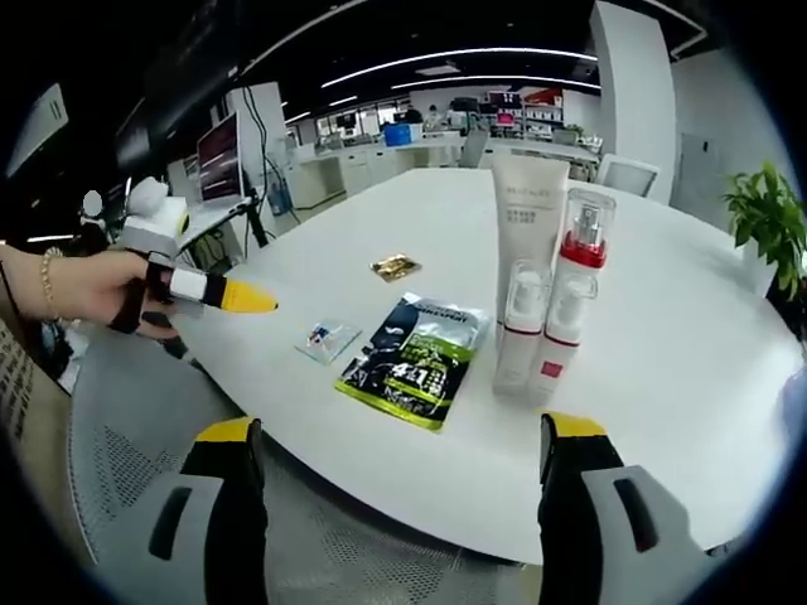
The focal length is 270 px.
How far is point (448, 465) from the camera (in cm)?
17.4
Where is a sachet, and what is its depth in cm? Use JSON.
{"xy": [329, 339], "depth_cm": 30.7}
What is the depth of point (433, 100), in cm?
442.4
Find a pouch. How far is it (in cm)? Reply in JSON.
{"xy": [415, 359], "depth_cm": 26.1}
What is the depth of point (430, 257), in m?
0.43
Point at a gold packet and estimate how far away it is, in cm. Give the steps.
Location: (395, 265)
Edge pixels: (376, 273), (413, 261)
Size in pixels = √((413 - 376)² + (273 - 261)²) = 39 px
Actual size ≈ 6.4 cm
Distance = focal length · actual size / size in pixels = 270 · 6.4 / 39 = 44.3 cm
